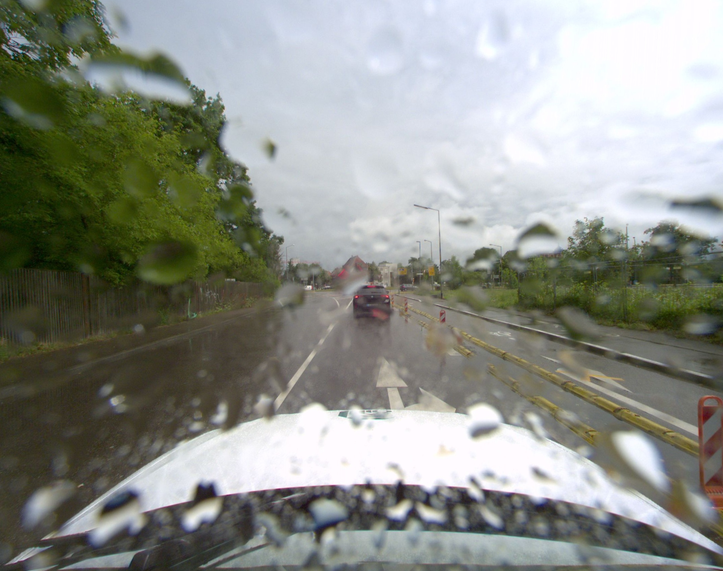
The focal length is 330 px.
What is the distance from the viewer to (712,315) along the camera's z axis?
745 cm

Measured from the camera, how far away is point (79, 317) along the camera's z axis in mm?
9727

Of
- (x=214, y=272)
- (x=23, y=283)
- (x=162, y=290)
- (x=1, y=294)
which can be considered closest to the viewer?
(x=1, y=294)

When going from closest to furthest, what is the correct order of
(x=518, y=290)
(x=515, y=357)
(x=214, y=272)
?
1. (x=515, y=357)
2. (x=518, y=290)
3. (x=214, y=272)

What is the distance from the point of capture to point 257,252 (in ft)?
146

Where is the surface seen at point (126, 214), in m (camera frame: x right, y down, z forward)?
(-6.67, -1.98, 9.24)

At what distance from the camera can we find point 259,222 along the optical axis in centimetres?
4877

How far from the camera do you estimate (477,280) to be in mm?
52888

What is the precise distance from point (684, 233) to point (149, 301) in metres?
63.2

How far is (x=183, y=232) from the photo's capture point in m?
11.3

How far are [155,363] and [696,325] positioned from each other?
58.6 ft

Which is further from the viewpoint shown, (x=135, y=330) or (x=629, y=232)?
(x=629, y=232)

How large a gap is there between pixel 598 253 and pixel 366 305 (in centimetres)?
1509

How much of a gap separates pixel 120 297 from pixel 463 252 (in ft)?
89.4

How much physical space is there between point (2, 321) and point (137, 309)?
200 inches

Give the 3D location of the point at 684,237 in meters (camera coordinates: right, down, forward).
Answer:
(45.13, -6.60, 45.67)

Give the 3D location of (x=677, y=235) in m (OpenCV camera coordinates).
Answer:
(43.28, -6.78, 44.80)

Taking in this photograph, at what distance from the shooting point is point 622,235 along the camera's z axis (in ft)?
66.2

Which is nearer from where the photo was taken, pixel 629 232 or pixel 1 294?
pixel 1 294

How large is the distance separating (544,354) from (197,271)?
43.5 feet

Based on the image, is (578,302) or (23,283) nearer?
(23,283)

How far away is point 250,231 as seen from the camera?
46.0 m

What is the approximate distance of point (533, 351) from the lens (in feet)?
23.9
